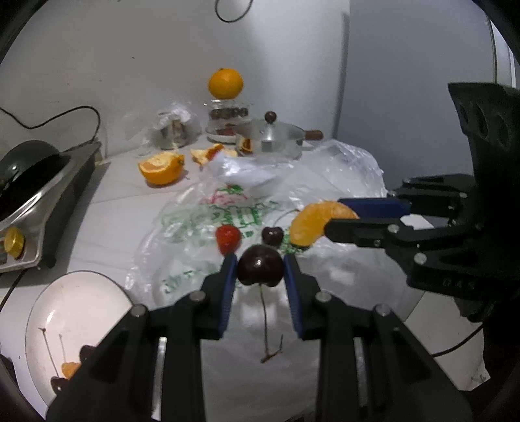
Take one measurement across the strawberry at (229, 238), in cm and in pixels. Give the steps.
Physical span ~ 2.9 cm
Opposite edges: (217, 242), (241, 235)
Span in the image = sqrt((241 - 217)**2 + (242 - 235)**2) = 25 px
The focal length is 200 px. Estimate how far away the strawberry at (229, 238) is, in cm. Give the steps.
Depth = focal length * physical span / span in the image = 200 * 2.9 / 25 = 23.2 cm
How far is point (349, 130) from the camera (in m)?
0.579
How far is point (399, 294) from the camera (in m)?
0.184
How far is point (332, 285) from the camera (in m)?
0.203
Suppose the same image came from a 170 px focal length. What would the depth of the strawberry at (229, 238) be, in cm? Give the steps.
Depth = focal length * physical span / span in the image = 170 * 2.9 / 25 = 19.7 cm
